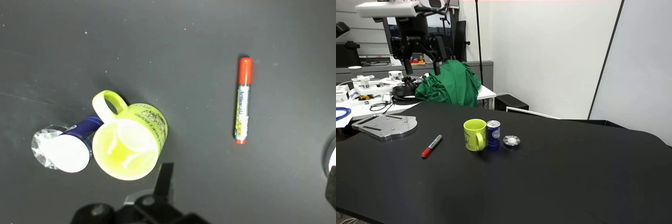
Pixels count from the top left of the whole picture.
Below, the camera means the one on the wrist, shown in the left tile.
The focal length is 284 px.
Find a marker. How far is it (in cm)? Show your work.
Location: (243, 102)
Endpoints: (239, 143), (245, 56)
Size in pixels = sqrt((245 - 239)^2 + (143 - 56)^2) = 87 px
Actual size ≈ 13.5 cm
Depth = focal length * actual size / size in pixels = 284 * 13.5 / 87 = 44.1 cm
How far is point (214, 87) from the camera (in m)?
0.43
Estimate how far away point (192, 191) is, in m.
0.50
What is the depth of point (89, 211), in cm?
10.5
